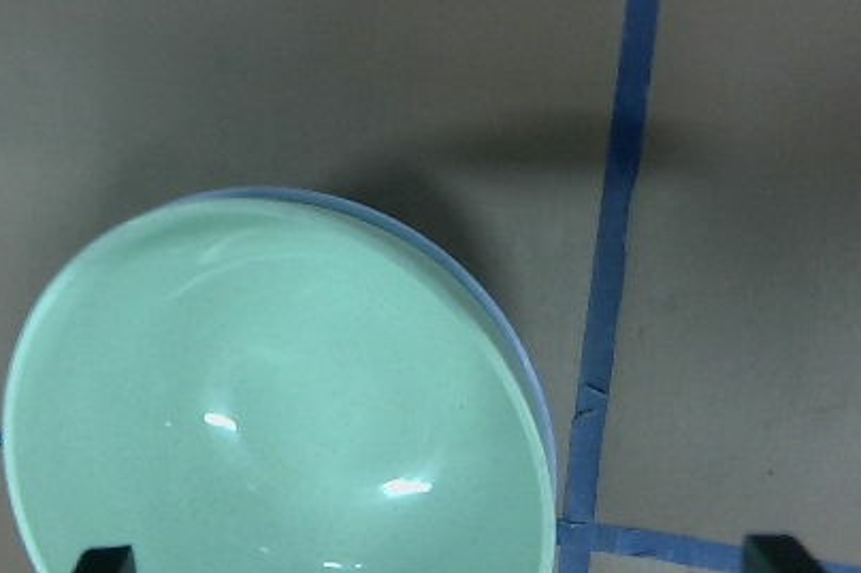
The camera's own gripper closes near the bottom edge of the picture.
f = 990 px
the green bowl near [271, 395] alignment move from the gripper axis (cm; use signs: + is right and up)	[-4, -2]
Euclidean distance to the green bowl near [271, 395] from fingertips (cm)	17
